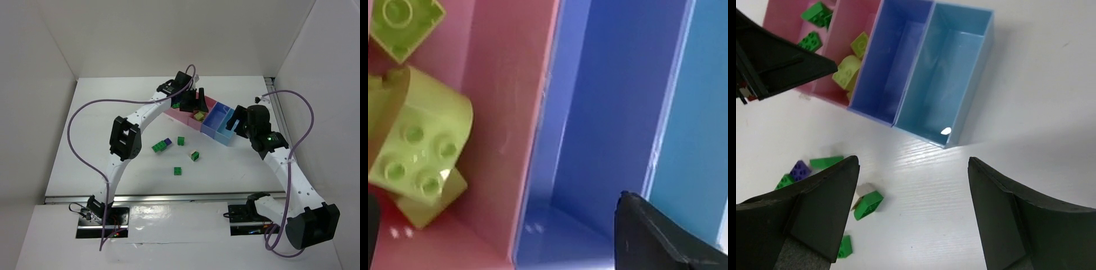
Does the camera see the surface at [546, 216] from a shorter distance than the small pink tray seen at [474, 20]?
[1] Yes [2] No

2

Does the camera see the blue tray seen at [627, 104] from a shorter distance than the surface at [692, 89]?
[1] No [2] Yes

2

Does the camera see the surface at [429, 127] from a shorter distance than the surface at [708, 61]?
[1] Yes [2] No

1

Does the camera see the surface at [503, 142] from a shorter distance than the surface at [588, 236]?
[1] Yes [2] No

1

